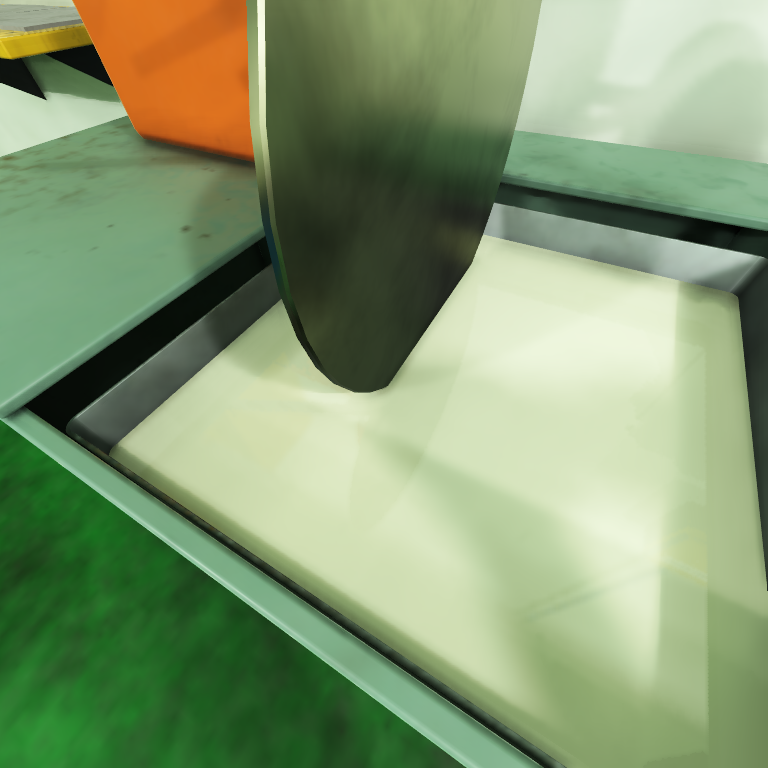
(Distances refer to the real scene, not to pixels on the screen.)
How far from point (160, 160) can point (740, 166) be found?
633mm

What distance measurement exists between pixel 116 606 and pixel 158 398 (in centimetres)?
79.3

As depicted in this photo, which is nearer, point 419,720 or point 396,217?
point 419,720

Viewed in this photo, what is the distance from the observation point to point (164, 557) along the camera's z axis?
82.6 centimetres

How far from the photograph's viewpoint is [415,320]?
11.22 inches

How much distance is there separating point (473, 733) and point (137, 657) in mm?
903

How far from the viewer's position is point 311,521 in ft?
0.717

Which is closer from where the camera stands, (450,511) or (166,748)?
(450,511)

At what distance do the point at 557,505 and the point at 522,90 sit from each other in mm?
351

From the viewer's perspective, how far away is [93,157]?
1.409 ft

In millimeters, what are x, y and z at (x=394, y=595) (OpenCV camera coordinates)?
(6, 115, 193)

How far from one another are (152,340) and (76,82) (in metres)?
0.730

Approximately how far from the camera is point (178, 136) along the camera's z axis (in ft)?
1.367

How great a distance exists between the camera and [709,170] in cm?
35.9

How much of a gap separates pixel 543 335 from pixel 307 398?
213 mm

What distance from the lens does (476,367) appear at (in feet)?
0.963

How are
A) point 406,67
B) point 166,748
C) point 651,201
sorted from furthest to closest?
point 166,748, point 651,201, point 406,67

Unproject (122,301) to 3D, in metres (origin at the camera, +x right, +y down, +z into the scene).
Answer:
(-0.185, -0.058, 0.250)

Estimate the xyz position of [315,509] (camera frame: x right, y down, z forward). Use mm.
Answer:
(-43, 79, 223)

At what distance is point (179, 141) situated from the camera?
16.67 inches

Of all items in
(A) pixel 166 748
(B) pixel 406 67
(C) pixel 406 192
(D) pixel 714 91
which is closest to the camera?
(B) pixel 406 67

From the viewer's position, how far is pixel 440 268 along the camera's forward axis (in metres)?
0.293

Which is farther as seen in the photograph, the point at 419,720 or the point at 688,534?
the point at 688,534
